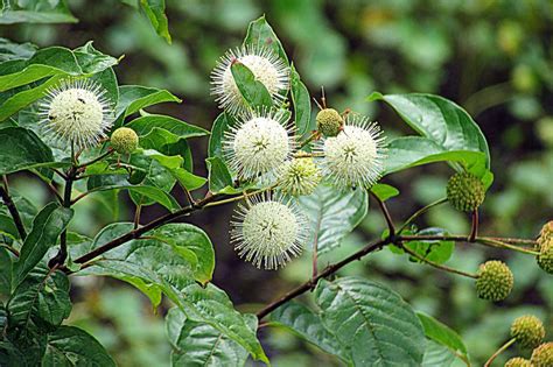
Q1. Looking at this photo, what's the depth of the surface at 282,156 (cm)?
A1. 49.7 cm

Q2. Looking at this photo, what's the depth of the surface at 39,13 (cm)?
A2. 63.1 cm

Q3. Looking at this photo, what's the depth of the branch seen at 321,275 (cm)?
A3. 58.1 cm

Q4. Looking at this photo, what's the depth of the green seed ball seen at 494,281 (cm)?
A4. 57.4 cm

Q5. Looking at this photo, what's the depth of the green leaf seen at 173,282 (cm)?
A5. 50.3 cm

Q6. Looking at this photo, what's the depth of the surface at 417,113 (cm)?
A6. 60.7 cm

